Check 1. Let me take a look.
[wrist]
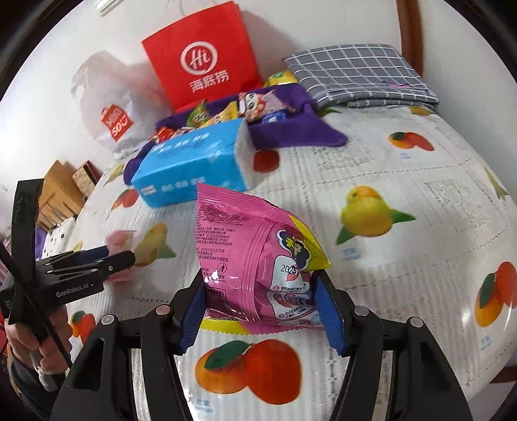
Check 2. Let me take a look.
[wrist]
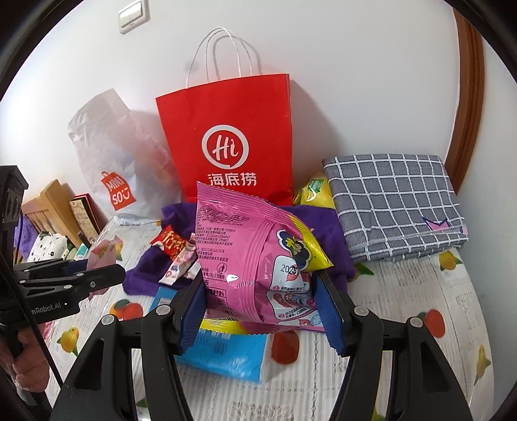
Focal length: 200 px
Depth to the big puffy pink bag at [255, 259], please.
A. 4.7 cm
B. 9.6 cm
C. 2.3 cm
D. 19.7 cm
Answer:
B
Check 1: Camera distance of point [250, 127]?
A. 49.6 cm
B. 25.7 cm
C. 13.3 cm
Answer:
B
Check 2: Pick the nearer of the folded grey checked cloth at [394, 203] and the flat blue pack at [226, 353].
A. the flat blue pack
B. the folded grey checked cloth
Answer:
A
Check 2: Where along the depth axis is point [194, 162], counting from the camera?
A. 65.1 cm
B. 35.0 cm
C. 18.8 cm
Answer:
B
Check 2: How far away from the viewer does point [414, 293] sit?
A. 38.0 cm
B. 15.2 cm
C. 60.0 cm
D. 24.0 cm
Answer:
D
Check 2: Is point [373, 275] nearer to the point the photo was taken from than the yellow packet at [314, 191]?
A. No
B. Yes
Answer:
B
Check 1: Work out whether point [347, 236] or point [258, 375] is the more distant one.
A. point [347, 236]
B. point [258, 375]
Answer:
A
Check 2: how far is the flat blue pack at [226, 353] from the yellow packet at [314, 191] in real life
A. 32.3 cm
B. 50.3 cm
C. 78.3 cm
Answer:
A
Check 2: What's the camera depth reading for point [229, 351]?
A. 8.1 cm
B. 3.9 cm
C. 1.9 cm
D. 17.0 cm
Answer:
D
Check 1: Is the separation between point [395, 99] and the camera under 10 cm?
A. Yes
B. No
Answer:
B
